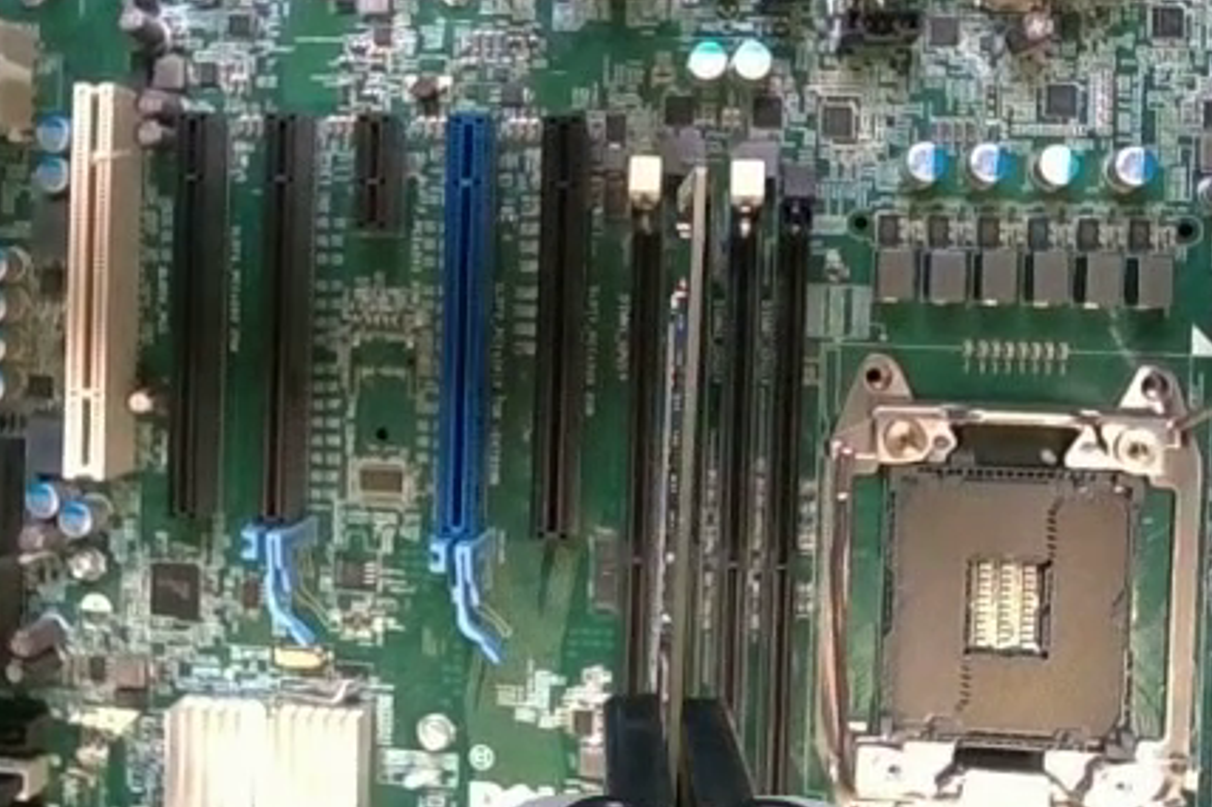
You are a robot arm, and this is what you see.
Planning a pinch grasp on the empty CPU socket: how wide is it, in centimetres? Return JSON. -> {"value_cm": 4.8}
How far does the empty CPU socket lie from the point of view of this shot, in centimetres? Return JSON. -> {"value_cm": 23.4}
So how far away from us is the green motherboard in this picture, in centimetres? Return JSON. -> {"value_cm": 25.0}
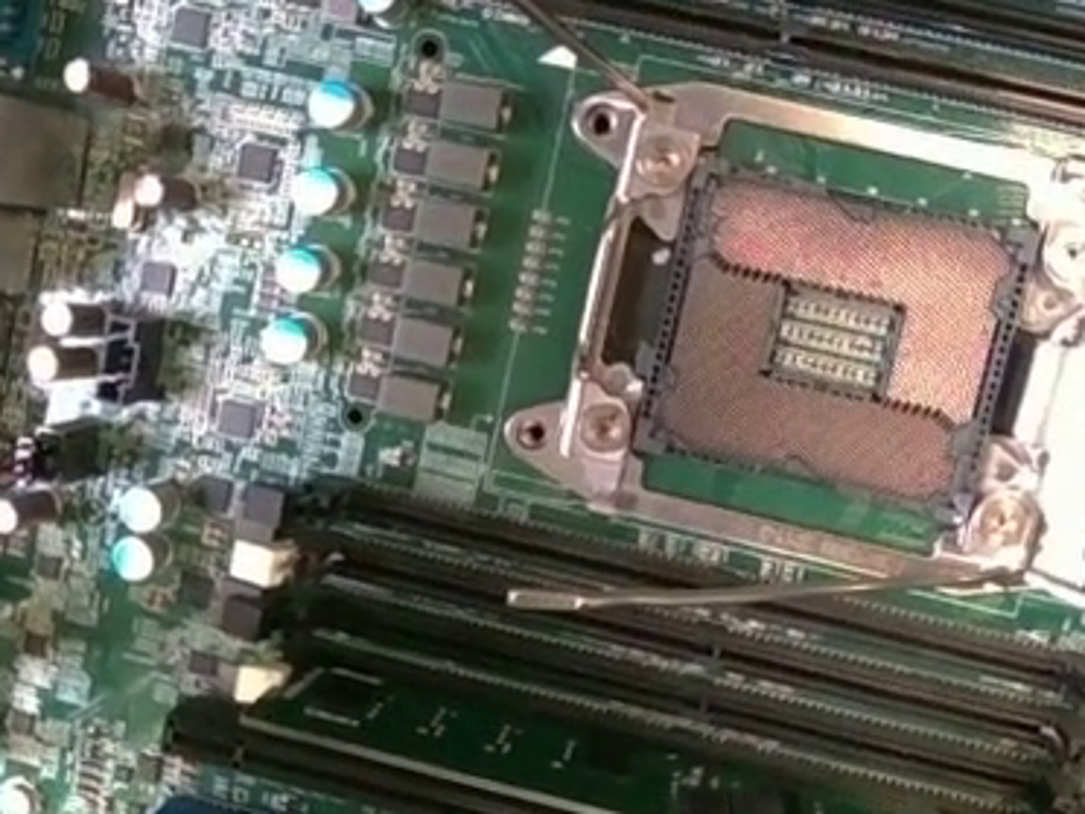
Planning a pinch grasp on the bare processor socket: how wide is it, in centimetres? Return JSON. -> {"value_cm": 5.7}
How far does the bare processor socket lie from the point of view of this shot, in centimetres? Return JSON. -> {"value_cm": 20.0}
